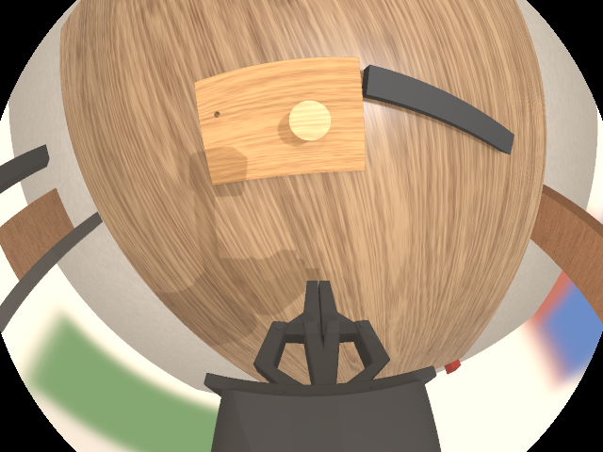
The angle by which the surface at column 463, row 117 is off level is 0°.
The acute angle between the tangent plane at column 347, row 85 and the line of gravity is 90°.
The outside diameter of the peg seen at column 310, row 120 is 0.023 meters.
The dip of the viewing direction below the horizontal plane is 60°.
